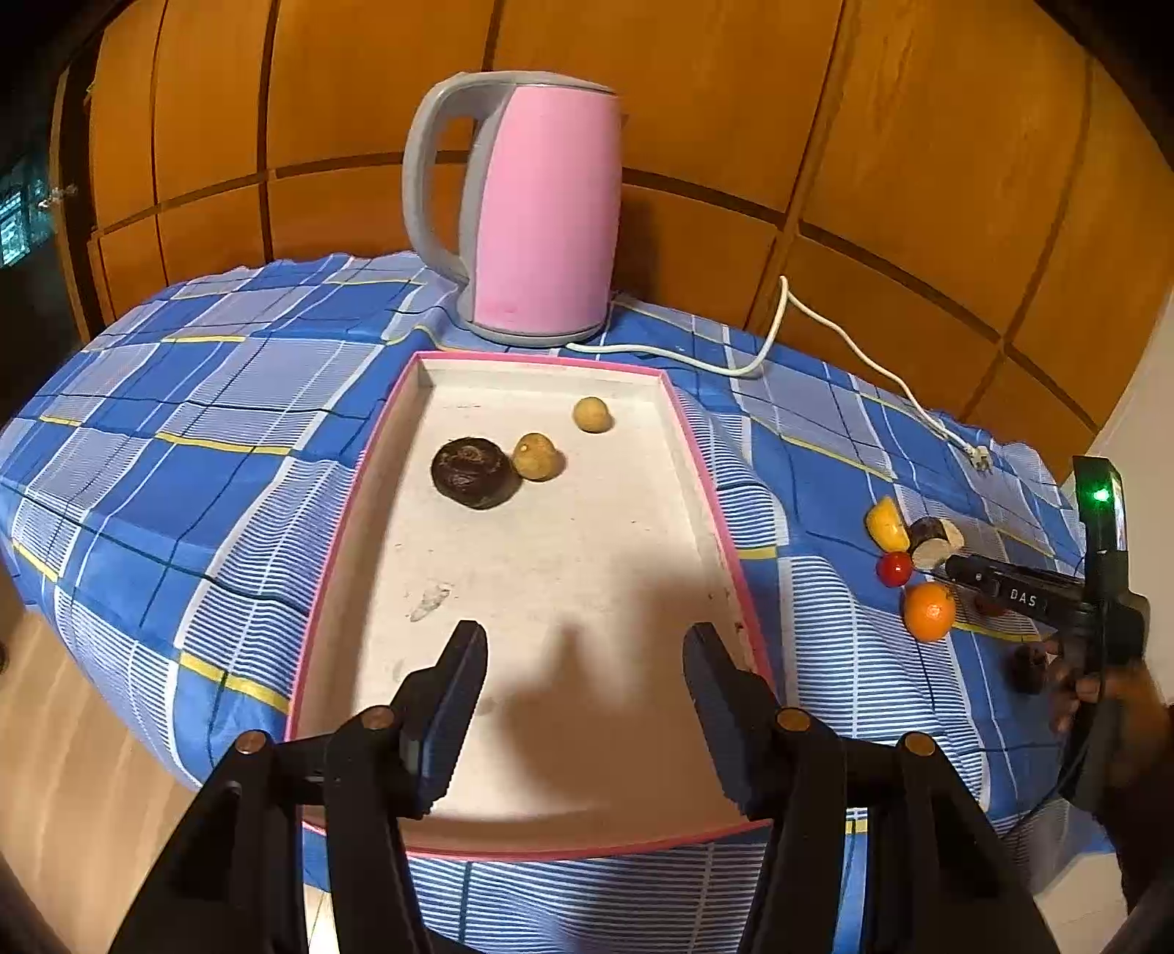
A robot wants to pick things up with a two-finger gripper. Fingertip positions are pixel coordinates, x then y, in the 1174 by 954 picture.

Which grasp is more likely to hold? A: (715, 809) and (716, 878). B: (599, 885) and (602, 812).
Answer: B

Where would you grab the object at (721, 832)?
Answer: [[585, 814], [590, 884]]

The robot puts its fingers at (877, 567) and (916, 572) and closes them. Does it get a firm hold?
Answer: Yes

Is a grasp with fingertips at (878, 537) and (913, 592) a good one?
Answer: No

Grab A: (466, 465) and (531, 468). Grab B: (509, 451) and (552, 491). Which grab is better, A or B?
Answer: B

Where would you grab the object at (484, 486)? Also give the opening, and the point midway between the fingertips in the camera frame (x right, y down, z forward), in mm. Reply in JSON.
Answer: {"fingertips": [[421, 470], [569, 481]], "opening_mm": 85, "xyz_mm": [-50, -20, 251]}

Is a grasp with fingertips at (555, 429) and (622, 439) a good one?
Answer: No

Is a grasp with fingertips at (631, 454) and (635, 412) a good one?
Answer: No

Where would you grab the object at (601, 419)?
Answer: [[557, 416], [621, 426]]

